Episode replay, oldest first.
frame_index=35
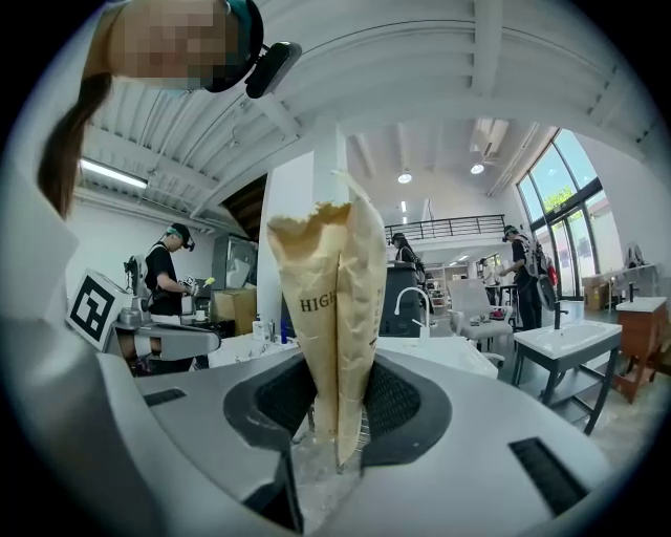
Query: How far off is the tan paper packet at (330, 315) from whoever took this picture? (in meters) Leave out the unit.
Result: 0.07
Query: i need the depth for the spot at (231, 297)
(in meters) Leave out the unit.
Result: 1.40
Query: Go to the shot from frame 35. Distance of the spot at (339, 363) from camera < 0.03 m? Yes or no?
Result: no
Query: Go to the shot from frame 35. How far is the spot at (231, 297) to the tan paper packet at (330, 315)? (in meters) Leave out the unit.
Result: 1.73
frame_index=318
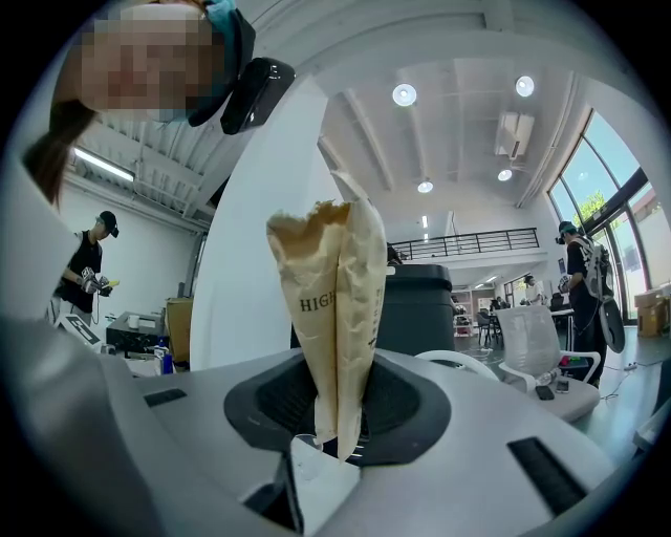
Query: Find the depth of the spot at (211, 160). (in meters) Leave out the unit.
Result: 1.48
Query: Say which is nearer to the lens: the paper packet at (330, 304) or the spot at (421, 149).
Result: paper packet at (330, 304)
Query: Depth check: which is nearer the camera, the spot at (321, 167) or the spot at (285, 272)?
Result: spot at (285, 272)
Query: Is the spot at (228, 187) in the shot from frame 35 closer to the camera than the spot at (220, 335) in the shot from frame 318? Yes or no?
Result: no
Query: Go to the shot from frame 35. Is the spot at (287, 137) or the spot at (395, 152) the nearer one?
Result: spot at (287, 137)
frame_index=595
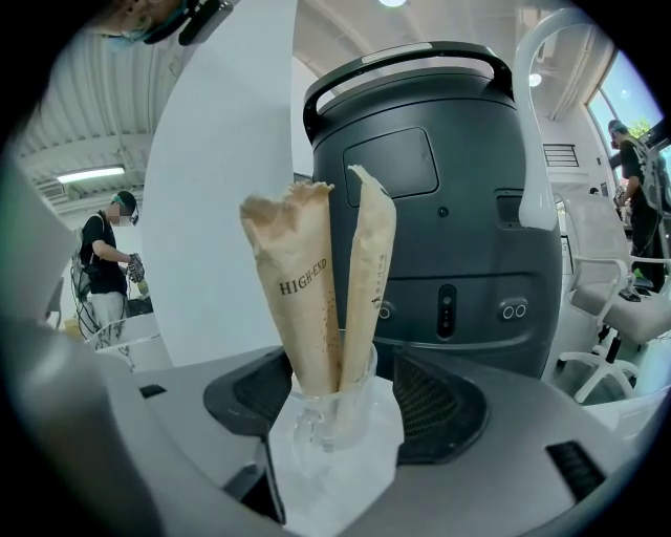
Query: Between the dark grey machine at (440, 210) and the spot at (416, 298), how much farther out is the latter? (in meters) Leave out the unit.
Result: 0.04
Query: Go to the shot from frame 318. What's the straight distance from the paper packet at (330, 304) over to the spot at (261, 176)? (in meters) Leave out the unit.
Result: 0.50
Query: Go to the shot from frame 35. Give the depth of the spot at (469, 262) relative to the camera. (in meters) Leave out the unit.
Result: 5.39
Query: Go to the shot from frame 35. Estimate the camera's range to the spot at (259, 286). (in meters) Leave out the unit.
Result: 1.59
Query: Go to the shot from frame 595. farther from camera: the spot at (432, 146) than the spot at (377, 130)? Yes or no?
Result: no
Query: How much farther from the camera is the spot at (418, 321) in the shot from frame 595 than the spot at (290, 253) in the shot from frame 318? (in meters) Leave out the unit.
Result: 0.18
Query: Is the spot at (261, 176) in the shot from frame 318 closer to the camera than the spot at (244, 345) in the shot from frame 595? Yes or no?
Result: no
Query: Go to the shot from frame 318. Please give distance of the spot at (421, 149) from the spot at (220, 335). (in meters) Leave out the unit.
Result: 5.50
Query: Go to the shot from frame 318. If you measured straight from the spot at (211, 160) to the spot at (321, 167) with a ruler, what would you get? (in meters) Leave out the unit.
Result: 1.80
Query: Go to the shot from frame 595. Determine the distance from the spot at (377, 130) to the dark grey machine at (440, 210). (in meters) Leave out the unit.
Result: 0.19
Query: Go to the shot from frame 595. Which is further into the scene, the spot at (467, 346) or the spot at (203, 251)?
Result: spot at (467, 346)
